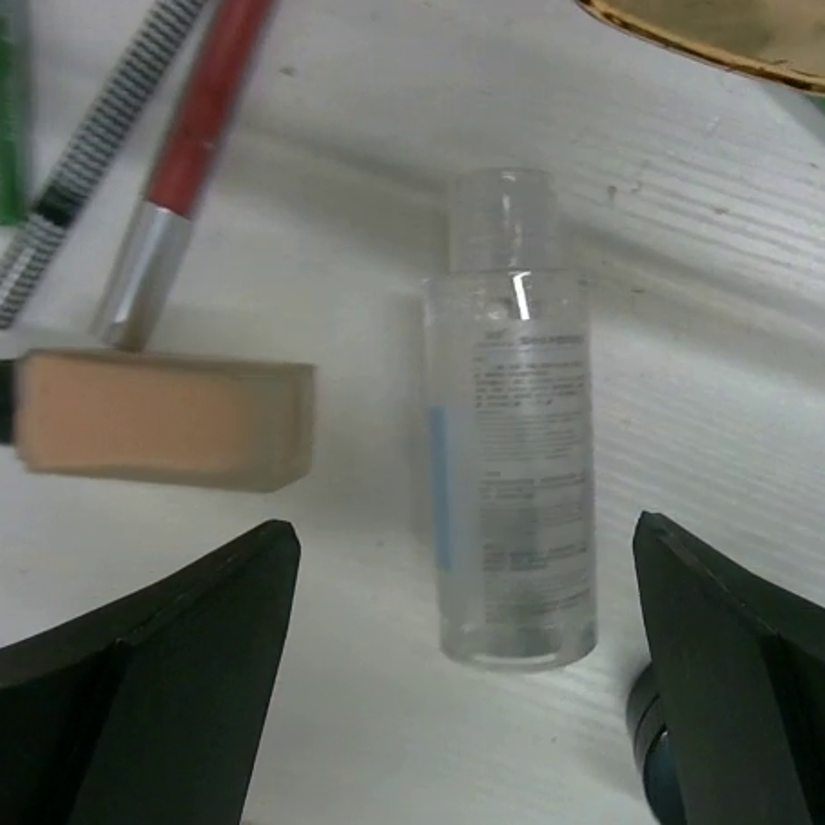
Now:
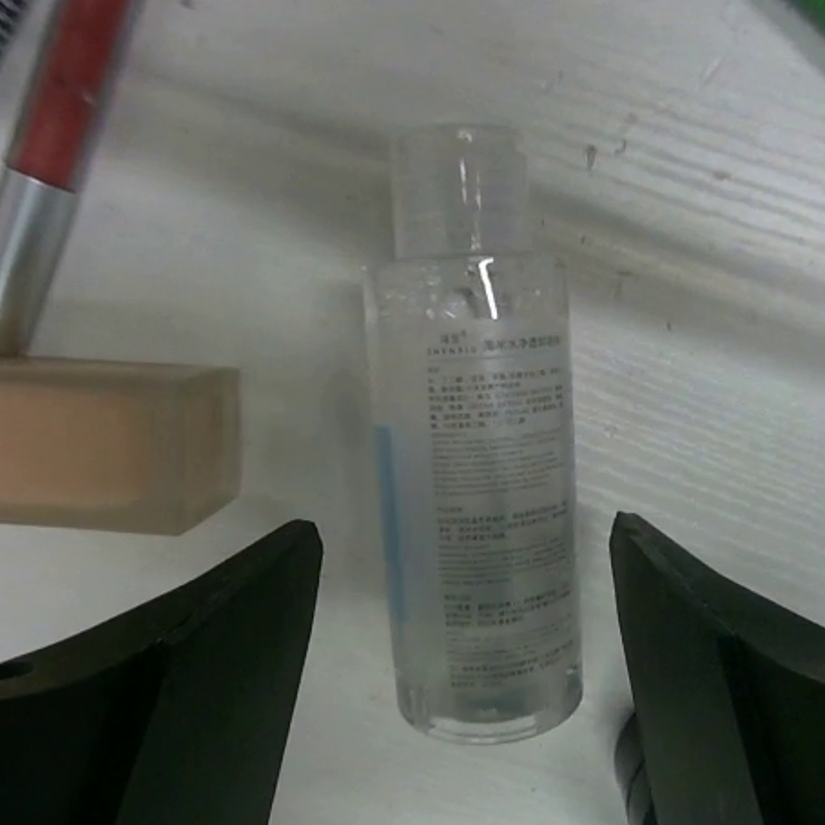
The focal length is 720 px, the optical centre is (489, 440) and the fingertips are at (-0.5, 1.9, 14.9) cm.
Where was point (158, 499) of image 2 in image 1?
[251, 465]
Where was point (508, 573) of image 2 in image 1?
[535, 527]
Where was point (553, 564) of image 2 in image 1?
[573, 523]
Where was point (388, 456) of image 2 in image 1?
[441, 430]
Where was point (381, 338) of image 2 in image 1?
[437, 335]
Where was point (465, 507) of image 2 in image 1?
[502, 472]
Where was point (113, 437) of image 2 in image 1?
[219, 413]
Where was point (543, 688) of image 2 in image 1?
[562, 628]
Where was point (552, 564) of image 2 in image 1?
[571, 523]
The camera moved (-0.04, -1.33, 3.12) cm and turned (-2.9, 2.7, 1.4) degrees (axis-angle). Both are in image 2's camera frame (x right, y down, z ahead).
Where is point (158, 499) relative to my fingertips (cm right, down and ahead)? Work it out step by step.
In image 1: (251, 465)
Lens distortion: small
Corrected for the turn = (251, 465) rotated by (2.9, -2.7, -1.4) degrees = (213, 435)
Shift in y = 435 - 499 = -64 px
Pixels from centre = 435 - 440 = -5 px
Depth = (focal length * move down - pixels from centre * move ahead) / shift = (720 * (-1.33) - (-5) * 3.12) / (-64) = (-957.6 - (-15.6)) / (-64) = -942 / (-64) = 14.7 cm
Right of the camera = (x - centre x) * depth / focal length = (158 - 489) * 14.7 / 720 = -6.8 cm
Down from the camera = (y - centre y) * depth / focal length = (499 - 440) * 14.7 / 720 = 1.2 cm
From the fingertips = (right, down, depth) - fingertips = (-6.8, 1.2, 14.7) - (-0.5, 1.9, 14.9) = (-6.3, -0.7, -0.2) cm
Between the fingers? no
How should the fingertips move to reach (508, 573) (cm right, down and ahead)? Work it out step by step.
In image 1: (535, 527)
Lens distortion: small
Corrected for the turn = (535, 527) rotated by (2.9, -2.7, -1.4) degrees = (503, 489)
Shift in y = 489 - 573 = -84 px
Pixels from centre = 489 - 440 = 49 px
Depth = (focal length * move down - pixels from centre * move ahead) / shift = (720 * (-1.33) - 49 * 3.12) / (-84) = (-957.6 - 152.88) / (-84) = -1110.48 / (-84) = 13.2 cm
Right of the camera = (x - centre x) * depth / focal length = (508 - 489) * 13.2 / 720 = 0.3 cm
Down from the camera = (y - centre y) * depth / focal length = (573 - 440) * 13.2 / 720 = 2.4 cm
From the fingertips = (right, down, depth) - fingertips = (0.3, 2.4, 13.2) - (-0.5, 1.9, 14.9) = (0.8, 0.5, -1.7) cm
Between the fingers? yes
